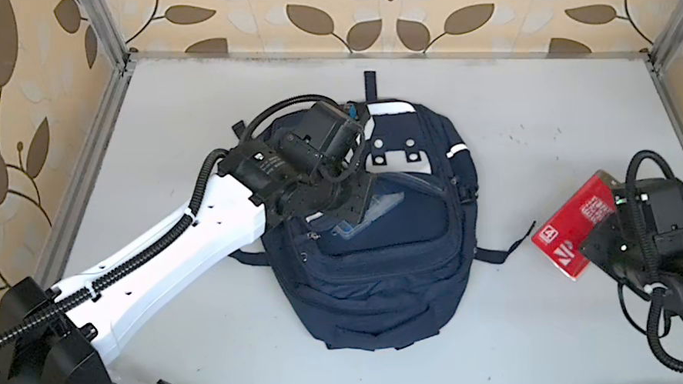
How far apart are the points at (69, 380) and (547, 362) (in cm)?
69.0
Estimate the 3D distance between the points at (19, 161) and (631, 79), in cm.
117.9
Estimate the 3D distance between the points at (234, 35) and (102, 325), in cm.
87.2
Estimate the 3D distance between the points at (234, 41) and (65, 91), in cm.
34.9
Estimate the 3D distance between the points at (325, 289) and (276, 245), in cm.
12.9
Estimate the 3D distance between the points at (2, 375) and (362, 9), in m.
0.89
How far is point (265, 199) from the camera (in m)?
0.53
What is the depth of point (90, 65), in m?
1.17
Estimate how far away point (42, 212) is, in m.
1.00
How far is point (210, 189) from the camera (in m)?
0.53
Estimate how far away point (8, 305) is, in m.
0.43
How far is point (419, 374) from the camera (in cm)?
82.6
